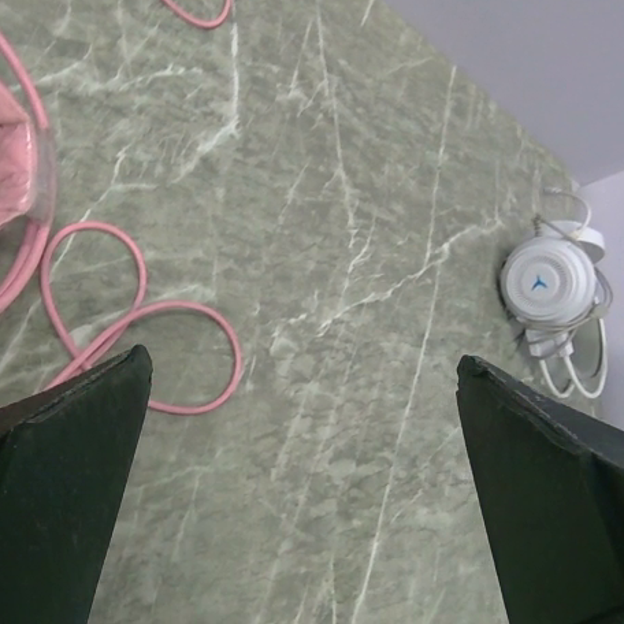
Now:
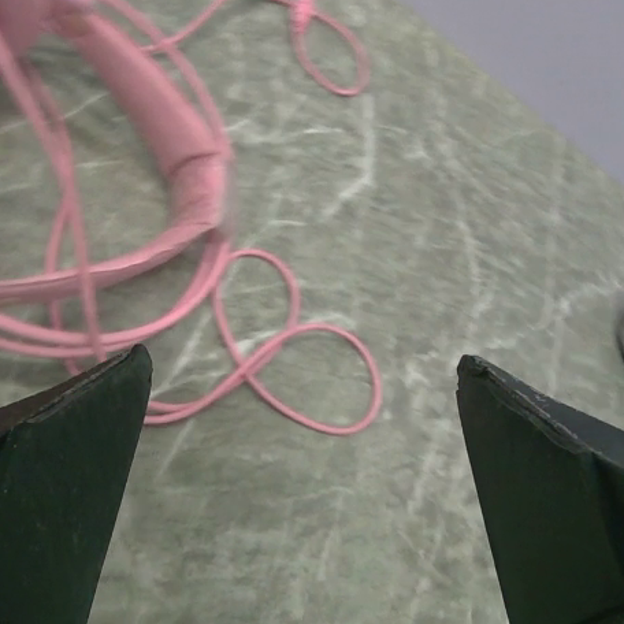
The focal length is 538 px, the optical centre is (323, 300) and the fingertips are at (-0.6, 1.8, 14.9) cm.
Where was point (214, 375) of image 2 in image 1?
[46, 370]
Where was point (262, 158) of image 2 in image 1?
[99, 109]
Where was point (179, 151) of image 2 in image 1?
out of view
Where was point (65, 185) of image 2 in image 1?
out of view
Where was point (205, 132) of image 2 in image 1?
[6, 94]
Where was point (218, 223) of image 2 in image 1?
[29, 208]
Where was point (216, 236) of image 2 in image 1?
[32, 219]
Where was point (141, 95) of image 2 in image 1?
out of view
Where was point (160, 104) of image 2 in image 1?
out of view
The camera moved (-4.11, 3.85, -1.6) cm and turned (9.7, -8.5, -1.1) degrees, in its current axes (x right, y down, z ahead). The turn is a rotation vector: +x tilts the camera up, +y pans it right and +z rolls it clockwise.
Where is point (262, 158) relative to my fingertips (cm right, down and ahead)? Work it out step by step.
In image 1: (99, 109)
Lens distortion: small
Corrected for the turn = (99, 109) rotated by (-9.7, 8.5, 1.1) degrees = (198, 210)
Shift in x = 198 - 262 = -64 px
Pixels from centre = 198 - 323 = -125 px
Depth = (focal length * move right - pixels from centre * move ahead) / shift = (538 * (-4.11) - (-125) * (-1.6)) / (-64) = (-2211.18 - 200) / (-64) = -2411.18 / (-64) = 37.7 cm
Right of the camera = (x - centre x) * depth / focal length = (262 - 323) * 37.7 / 538 = -4.3 cm
Down from the camera = (y - centre y) * depth / focal length = (158 - 300) * 37.7 / 538 = -10.0 cm
From the fingertips = (right, down, depth) - fingertips = (-4.3, -10.0, 37.7) - (-0.6, 1.8, 14.9) = (-3.7, -11.8, 22.8) cm
Between the fingers? no
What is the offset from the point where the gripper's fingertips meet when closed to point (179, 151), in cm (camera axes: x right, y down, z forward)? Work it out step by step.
In image 1: out of view, so can't triangulate
Estimated depth: about 29.0 cm
Right of the camera = (x - centre x) * depth / focal length = (179 - 323) * 29.0 / 538 = -7.8 cm
Down from the camera = (y - centre y) * depth / focal length = (151 - 300) * 29.0 / 538 = -8.0 cm
From the fingertips = (right, down, depth) - fingertips = (-7.8, -8.0, 29.0) - (-0.6, 1.8, 14.9) = (-7.2, -9.8, 14.1) cm
Between the fingers? no
